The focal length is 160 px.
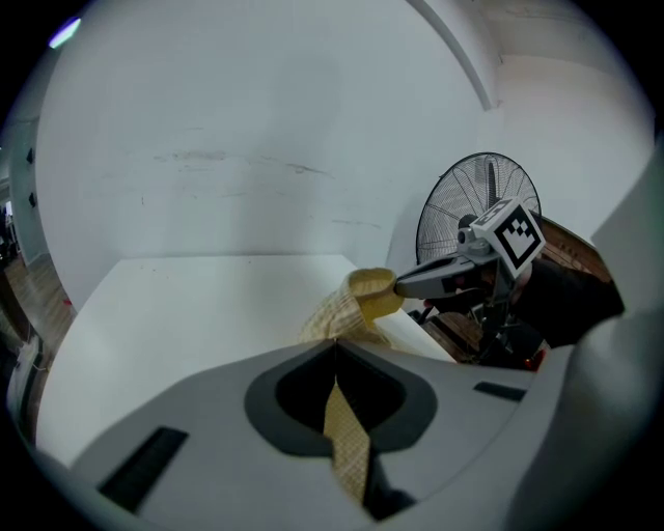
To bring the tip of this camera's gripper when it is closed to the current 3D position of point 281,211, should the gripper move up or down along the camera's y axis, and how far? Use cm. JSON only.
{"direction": "up", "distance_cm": 22.3}

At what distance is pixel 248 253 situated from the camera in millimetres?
468

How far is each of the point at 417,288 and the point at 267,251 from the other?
17.92 inches

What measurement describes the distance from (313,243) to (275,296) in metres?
0.26

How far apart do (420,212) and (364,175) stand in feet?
1.45

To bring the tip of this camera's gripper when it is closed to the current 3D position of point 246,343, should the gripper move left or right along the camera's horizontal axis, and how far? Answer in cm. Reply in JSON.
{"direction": "left", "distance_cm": 16.1}

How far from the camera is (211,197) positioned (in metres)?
0.34

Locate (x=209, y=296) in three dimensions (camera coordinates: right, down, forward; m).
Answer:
(-0.278, 0.068, 0.298)

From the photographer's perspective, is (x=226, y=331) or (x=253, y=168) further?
(x=253, y=168)

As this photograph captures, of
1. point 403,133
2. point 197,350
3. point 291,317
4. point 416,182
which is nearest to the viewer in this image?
point 197,350

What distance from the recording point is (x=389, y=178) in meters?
0.57

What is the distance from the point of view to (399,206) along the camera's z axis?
0.67m

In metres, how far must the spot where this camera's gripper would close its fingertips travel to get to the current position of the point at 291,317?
0.24

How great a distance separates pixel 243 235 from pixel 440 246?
2.633 feet

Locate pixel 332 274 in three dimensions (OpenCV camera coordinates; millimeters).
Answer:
(2, 26, 506)

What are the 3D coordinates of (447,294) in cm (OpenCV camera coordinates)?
(14.4, 3.5, 16.8)

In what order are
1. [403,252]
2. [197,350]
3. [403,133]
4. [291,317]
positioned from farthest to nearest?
[403,252]
[403,133]
[291,317]
[197,350]

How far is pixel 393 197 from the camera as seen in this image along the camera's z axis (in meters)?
0.62

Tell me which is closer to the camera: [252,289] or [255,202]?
[252,289]

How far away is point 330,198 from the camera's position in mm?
504

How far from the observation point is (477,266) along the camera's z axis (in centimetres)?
14.4

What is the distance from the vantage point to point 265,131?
12.38 inches

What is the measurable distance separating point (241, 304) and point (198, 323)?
3.81 inches

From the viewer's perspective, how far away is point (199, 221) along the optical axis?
1.148 ft

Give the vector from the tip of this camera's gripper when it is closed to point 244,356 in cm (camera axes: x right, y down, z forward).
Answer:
(-15.7, 10.0, 11.5)

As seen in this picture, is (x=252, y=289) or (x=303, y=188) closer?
(x=252, y=289)

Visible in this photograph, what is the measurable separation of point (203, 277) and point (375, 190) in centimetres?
63.8
